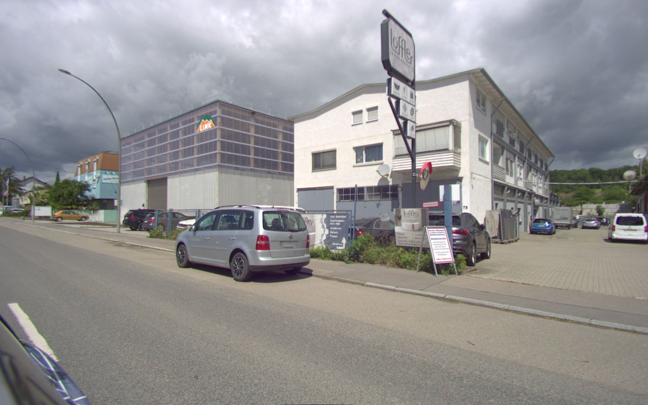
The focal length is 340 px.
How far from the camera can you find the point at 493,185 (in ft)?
75.6

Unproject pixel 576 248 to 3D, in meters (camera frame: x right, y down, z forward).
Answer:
(13.10, 2.32, 17.14)

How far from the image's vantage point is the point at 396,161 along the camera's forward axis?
2081 cm

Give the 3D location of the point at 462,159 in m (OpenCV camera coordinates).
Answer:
(8.30, -2.35, 19.50)

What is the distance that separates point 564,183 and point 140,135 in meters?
49.0

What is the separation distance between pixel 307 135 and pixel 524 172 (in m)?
22.4

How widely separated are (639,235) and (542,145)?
20.5m

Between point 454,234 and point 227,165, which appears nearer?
point 454,234

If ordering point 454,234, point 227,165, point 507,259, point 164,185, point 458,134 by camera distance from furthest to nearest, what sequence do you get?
point 164,185, point 227,165, point 458,134, point 507,259, point 454,234

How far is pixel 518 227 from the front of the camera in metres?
23.0

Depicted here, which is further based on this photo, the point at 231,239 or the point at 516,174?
the point at 516,174

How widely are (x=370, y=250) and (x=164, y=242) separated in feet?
39.5

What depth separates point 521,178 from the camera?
3294cm

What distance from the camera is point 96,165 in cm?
5934

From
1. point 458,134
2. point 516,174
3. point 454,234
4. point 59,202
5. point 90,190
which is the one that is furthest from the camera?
point 90,190

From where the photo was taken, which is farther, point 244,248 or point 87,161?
point 87,161

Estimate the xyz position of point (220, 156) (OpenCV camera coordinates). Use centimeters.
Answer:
(-984, -439, 3377)

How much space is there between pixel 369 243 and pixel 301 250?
9.98 feet

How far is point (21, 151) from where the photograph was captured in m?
41.9

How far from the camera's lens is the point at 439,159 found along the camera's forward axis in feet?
62.6

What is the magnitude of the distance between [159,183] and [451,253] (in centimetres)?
4221

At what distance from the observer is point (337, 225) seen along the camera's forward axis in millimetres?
10530

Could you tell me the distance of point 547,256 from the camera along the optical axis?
43.6 ft
